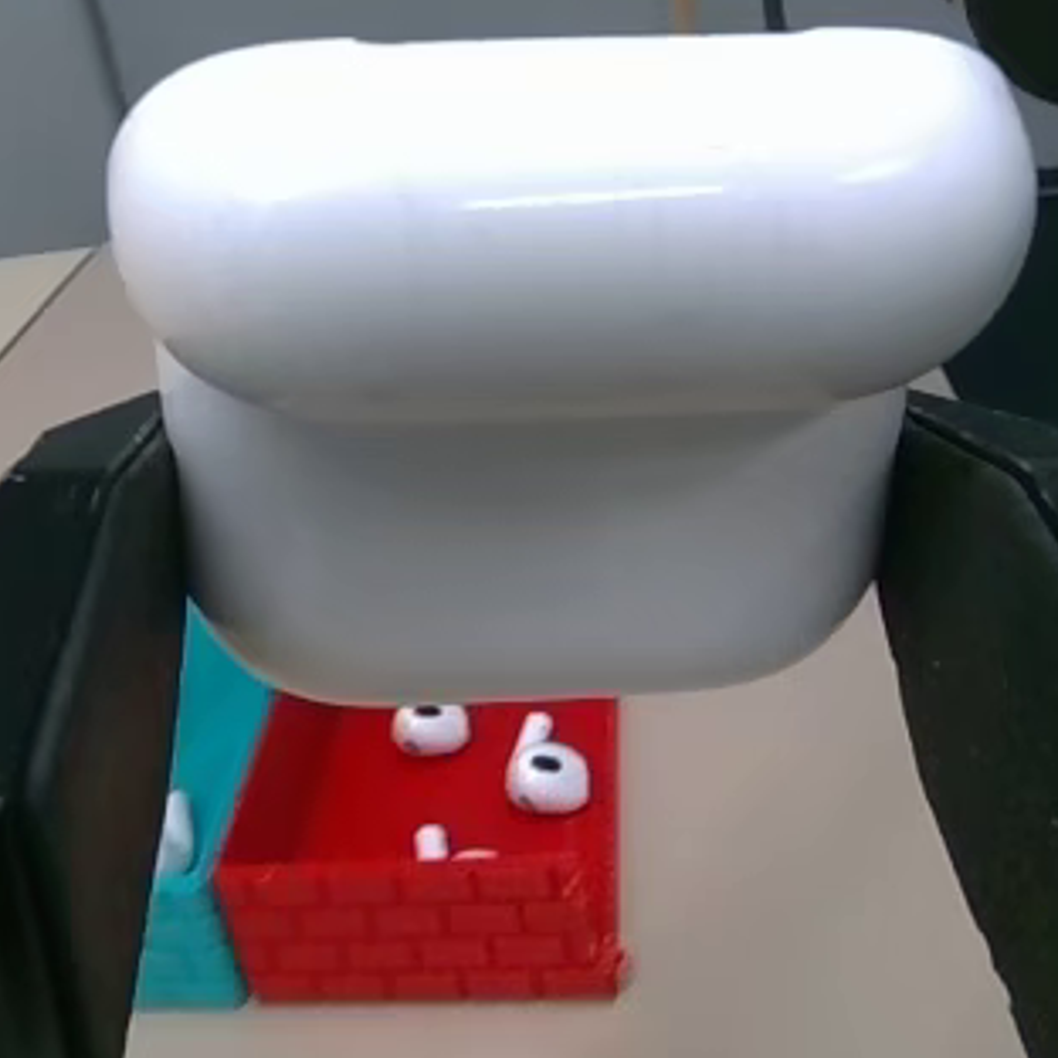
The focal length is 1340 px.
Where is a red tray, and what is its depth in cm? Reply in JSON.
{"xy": [340, 920], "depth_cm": 26.1}
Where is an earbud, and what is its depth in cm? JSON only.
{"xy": [432, 737], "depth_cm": 32.4}
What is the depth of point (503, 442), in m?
0.09
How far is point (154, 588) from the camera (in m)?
0.09
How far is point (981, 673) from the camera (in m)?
0.08
